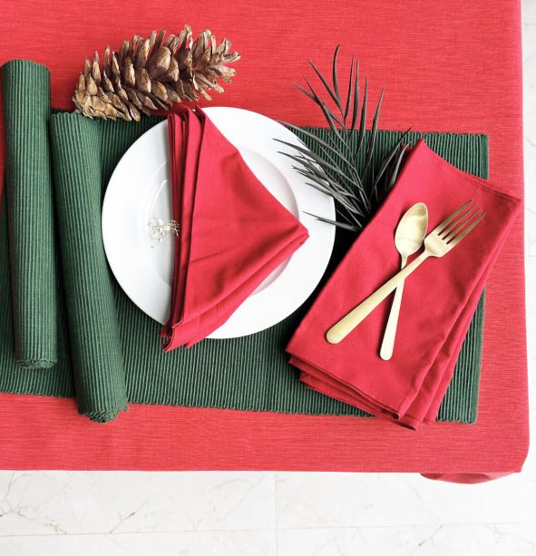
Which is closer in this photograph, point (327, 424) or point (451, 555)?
point (327, 424)

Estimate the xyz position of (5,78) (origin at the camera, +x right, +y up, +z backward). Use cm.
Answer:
(-31, 24, -65)

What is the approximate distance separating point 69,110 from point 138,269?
0.24 meters

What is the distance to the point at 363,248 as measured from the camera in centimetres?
66

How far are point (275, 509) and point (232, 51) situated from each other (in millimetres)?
1017

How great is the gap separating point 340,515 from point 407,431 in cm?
67

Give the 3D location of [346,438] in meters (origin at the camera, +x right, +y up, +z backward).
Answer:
(0.10, -0.21, -0.71)

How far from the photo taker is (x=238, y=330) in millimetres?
656

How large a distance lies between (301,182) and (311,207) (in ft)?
0.11

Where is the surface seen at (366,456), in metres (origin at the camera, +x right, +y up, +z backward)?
(0.13, -0.23, -0.71)

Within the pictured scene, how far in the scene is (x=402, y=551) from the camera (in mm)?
1291

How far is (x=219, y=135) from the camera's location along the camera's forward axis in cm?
65

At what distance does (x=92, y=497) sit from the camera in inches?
49.4

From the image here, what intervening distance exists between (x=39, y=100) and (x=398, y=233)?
47cm

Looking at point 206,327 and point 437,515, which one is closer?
point 206,327

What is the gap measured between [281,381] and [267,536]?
0.75 metres

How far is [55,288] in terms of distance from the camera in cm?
66

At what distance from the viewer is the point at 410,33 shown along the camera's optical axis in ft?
2.41

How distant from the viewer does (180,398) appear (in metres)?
0.69

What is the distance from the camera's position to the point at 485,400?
2.36 feet

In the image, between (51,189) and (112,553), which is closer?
(51,189)
